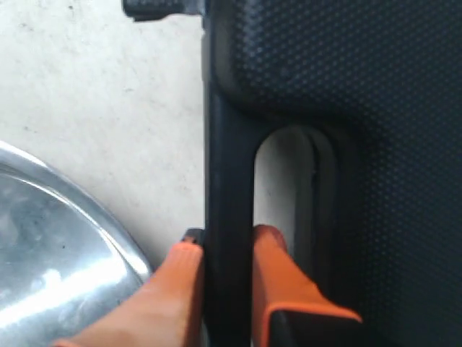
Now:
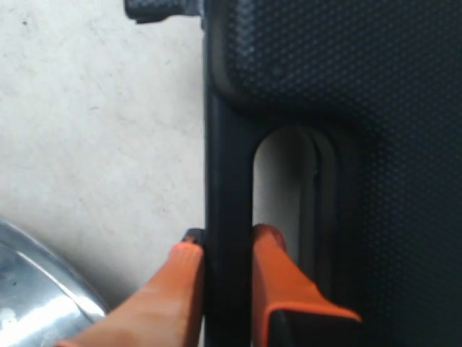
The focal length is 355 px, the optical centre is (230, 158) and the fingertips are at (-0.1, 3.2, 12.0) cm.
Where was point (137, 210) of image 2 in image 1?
[161, 186]
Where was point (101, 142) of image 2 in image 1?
[133, 121]
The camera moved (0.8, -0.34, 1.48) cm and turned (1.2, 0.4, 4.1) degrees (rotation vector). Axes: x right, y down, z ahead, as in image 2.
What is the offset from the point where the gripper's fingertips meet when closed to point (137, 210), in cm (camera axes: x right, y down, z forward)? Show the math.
Match in image 1: (161, 186)
Lens distortion: small
Corrected for the turn = (161, 186) rotated by (-1.2, -0.4, -4.1) degrees = (161, 199)
Shift in x = 161 - 137 = 24 px
Pixels from centre = 161 - 230 = -69 px
Depth = (focal length * move right - pixels from centre * move ahead) / shift = (355 * 0.8 - (-69) * 1.48) / 24 = (284 - (-102.12)) / 24 = 386.12 / 24 = 16.1 cm
Right of the camera = (x - centre x) * depth / focal length = (137 - 230) * 16.1 / 355 = -4.2 cm
Down from the camera = (y - centre y) * depth / focal length = (210 - 158) * 16.1 / 355 = 2.4 cm
Offset = (right, down, depth) - fingertips = (-4.2, 2.4, 16.1) - (-0.1, 3.2, 12.0) = (-4.1, -0.8, 4.1) cm
Would the fingertips close on that exact spot? no
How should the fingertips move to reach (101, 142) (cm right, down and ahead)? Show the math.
Match in image 1: (133, 121)
Lens distortion: small
Corrected for the turn = (133, 121) rotated by (-1.2, -0.4, -4.1) degrees = (128, 136)
Shift in x = 128 - 101 = 27 px
Pixels from centre = 128 - 230 = -102 px
Depth = (focal length * move right - pixels from centre * move ahead) / shift = (355 * 0.8 - (-102) * 1.48) / 27 = (284 - (-150.96)) / 27 = 434.96 / 27 = 16.1 cm
Right of the camera = (x - centre x) * depth / focal length = (101 - 230) * 16.1 / 355 = -5.9 cm
Down from the camera = (y - centre y) * depth / focal length = (142 - 158) * 16.1 / 355 = -0.7 cm
Offset = (right, down, depth) - fingertips = (-5.9, -0.7, 16.1) - (-0.1, 3.2, 12.0) = (-5.8, -3.9, 4.1) cm
Would the fingertips close on that exact spot? no
